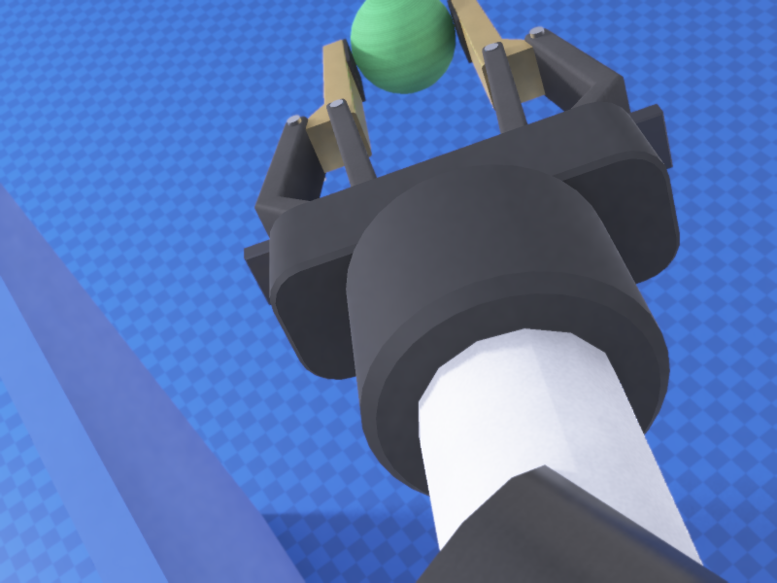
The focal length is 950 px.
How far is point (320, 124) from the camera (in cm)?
30.9
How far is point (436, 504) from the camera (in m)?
0.17
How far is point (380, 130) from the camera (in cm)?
181.2
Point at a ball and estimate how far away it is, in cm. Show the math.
Pixel: (403, 43)
Edges: (352, 47), (455, 47)
Size in the image = 455 - 352 = 103 px
Physical size ≈ 3.8 cm
Depth = focal length × physical size / size in the image = 950 × 3.8 / 103 = 35.0 cm
